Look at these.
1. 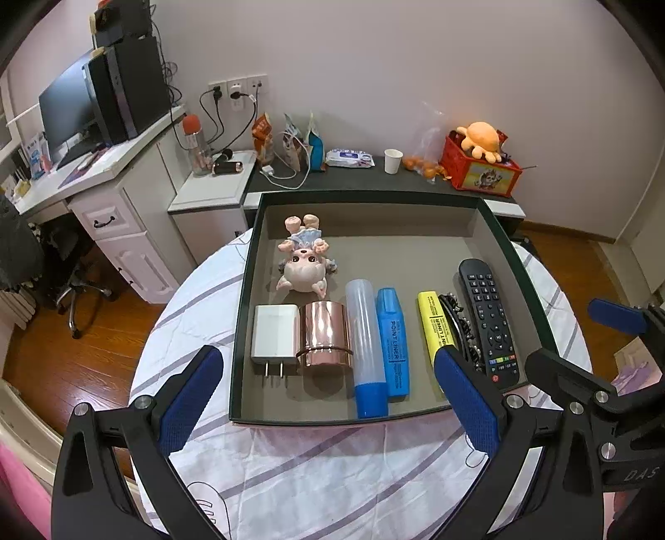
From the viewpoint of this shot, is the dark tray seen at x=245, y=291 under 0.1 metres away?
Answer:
nope
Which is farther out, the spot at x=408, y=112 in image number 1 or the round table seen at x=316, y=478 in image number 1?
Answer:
the spot at x=408, y=112 in image number 1
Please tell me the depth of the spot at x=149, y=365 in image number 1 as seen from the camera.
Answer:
roughly 0.206 metres
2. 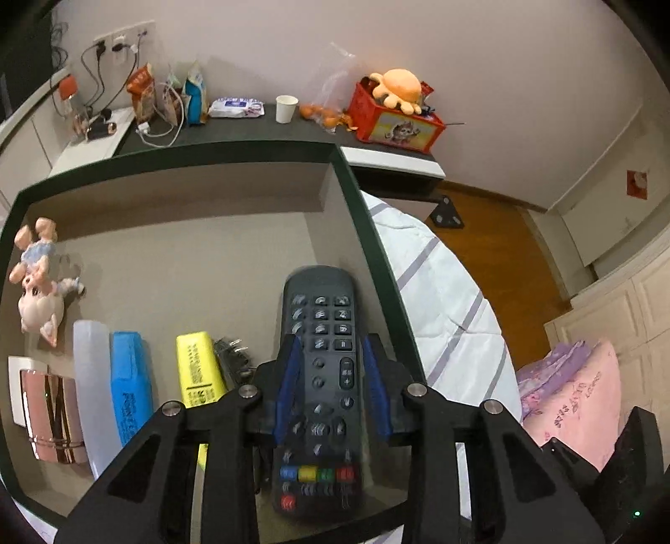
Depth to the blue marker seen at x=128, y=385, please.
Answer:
roughly 0.099 metres
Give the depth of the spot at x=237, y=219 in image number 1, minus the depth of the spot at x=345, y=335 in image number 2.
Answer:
0.718 metres
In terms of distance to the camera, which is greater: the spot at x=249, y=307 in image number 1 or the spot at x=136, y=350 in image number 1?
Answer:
the spot at x=136, y=350 in image number 1
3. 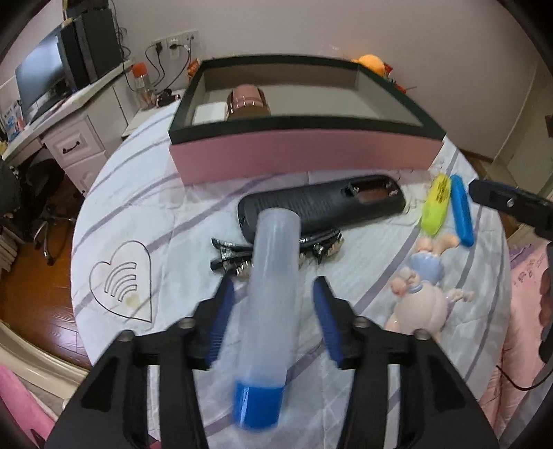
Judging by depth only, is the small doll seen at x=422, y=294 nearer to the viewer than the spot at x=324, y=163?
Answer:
yep
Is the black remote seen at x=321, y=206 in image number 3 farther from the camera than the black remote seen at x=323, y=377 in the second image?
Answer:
yep
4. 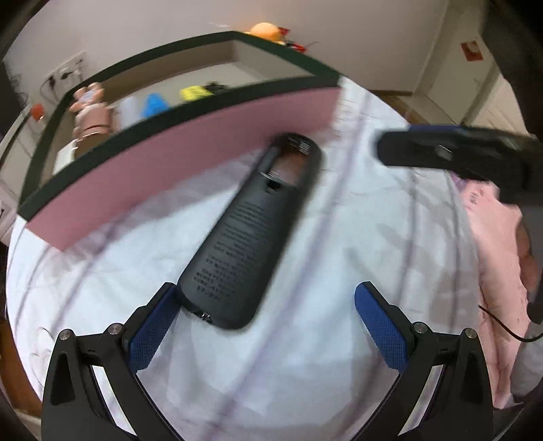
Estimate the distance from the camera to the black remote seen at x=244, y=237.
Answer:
roughly 0.115 metres
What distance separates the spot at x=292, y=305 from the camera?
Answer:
roughly 0.110 metres
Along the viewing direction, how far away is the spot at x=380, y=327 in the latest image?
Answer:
roughly 0.076 metres
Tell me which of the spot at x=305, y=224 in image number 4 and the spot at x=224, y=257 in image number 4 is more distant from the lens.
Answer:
the spot at x=305, y=224 in image number 4
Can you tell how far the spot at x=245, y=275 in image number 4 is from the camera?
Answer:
roughly 0.106 metres
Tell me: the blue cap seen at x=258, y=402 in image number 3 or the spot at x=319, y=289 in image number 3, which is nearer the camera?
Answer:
the blue cap seen at x=258, y=402 in image number 3
